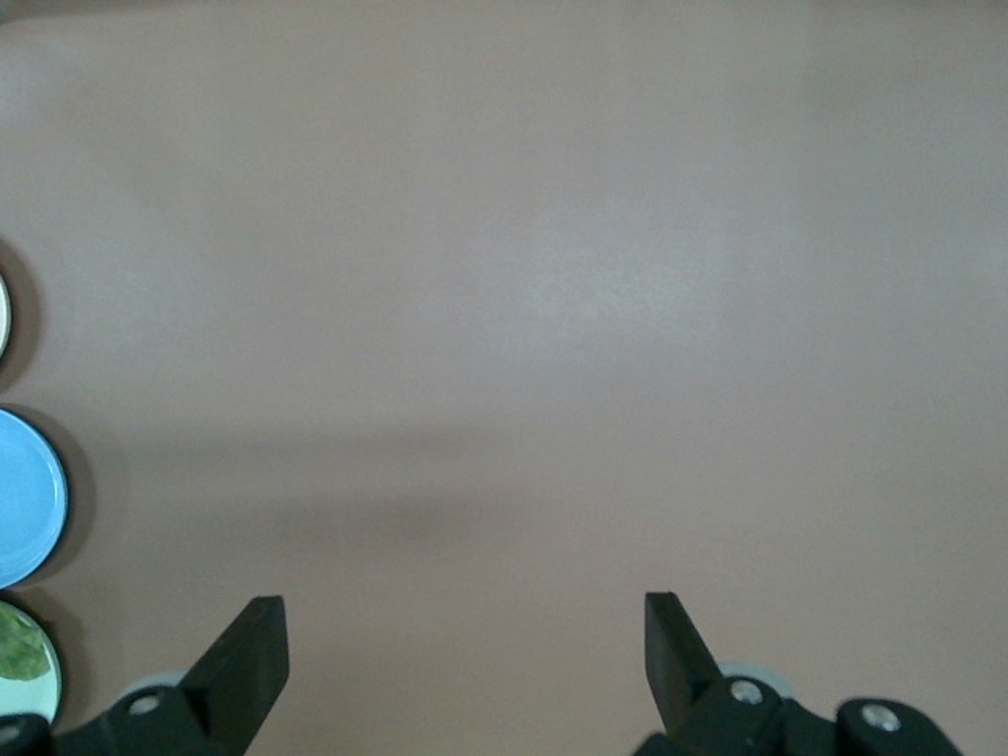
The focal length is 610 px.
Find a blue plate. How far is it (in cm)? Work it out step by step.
Position in the image: (33, 481)
Edges: (33, 429), (33, 570)
Size in pixels = 570 - 429 = 141 px
Real size ≈ 15.0 cm
Distance = focal length × real size / size in pixels = 610 × 15.0 / 141 = 64.9 cm
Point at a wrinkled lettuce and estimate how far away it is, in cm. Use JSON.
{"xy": [33, 662], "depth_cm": 65.0}
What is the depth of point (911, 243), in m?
0.626
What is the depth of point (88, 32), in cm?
62.0
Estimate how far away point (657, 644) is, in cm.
13.7
